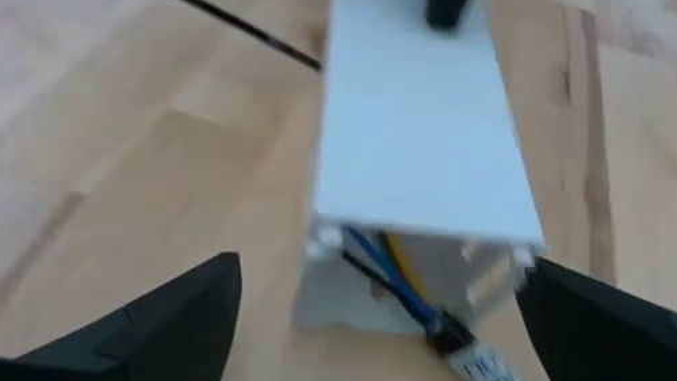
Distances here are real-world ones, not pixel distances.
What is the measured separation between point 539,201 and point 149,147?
0.148 metres

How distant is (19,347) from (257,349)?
0.061 meters

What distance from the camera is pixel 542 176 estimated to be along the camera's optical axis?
178 millimetres

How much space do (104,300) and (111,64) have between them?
10.3cm

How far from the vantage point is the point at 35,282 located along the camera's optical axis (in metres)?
0.123

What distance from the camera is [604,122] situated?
206 mm

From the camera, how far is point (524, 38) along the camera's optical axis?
0.792ft

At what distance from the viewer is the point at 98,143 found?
155 millimetres

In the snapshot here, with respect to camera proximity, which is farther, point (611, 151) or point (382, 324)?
point (611, 151)

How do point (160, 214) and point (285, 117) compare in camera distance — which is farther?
point (285, 117)

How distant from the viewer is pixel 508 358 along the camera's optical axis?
13.0 centimetres

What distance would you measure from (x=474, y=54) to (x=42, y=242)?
14.2 centimetres

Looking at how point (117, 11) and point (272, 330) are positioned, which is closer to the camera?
point (272, 330)

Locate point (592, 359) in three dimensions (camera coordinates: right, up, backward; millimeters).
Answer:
(46, -31, -77)

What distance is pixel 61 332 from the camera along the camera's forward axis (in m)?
0.116

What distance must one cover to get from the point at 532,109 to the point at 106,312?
0.625 ft

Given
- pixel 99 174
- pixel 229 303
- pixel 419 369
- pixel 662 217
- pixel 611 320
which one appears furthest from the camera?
pixel 662 217

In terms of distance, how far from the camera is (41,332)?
4.53 inches

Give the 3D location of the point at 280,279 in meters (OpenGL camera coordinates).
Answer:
(-0.018, -0.027, -0.134)

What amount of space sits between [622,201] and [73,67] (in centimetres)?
22.8

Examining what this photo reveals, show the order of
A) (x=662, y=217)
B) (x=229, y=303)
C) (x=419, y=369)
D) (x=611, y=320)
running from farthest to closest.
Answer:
(x=662, y=217) → (x=419, y=369) → (x=229, y=303) → (x=611, y=320)

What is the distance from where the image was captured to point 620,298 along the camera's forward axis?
79 mm

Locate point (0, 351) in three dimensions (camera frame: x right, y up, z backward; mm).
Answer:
(-86, -41, -111)
